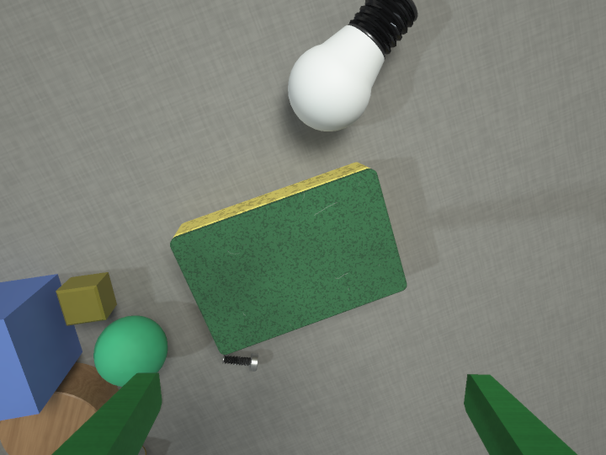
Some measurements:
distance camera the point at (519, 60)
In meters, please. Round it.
0.23
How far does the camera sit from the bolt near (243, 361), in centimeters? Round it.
26
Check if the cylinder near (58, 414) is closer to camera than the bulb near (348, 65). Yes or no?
no
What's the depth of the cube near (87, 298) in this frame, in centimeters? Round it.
22
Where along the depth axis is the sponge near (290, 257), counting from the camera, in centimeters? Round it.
21
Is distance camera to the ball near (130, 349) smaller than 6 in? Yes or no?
no
